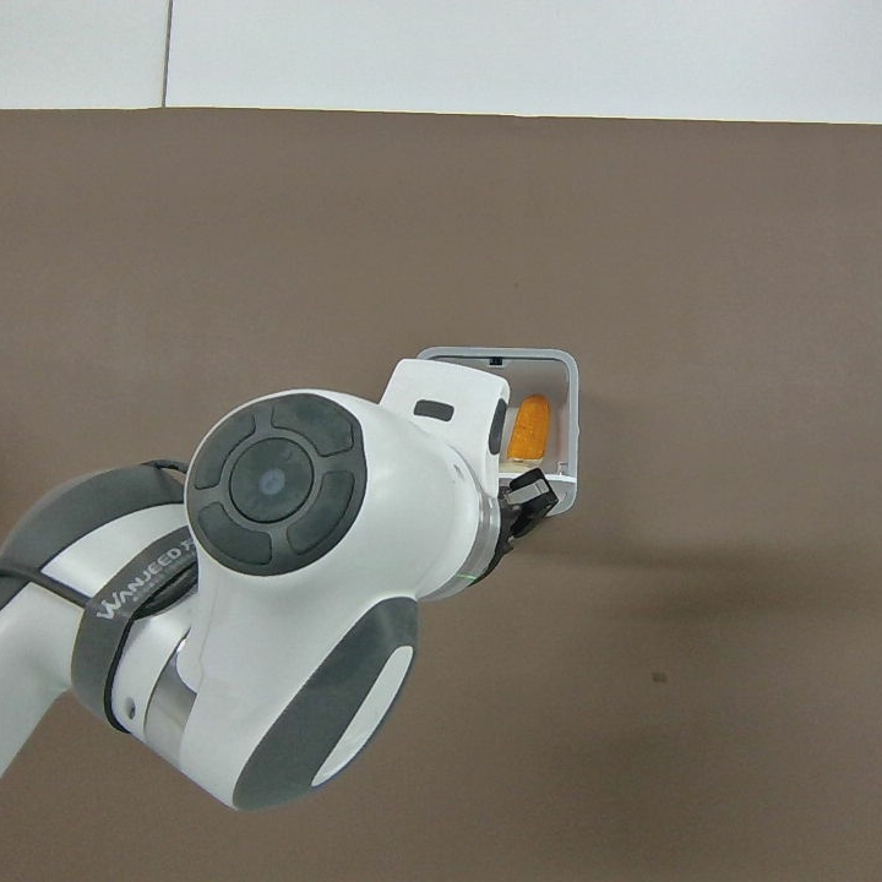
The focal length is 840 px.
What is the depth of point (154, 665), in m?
0.340
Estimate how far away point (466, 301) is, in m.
0.901
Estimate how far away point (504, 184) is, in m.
0.924
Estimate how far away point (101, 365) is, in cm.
88.6
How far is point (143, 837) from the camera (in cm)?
81.5
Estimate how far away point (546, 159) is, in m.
0.925
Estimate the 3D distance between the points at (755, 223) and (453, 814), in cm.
69.3
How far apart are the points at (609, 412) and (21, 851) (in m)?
0.724
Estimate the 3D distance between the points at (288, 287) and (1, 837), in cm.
61.1
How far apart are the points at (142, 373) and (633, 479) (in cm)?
52.9
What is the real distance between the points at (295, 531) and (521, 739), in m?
0.607
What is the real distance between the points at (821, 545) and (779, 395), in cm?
16.2
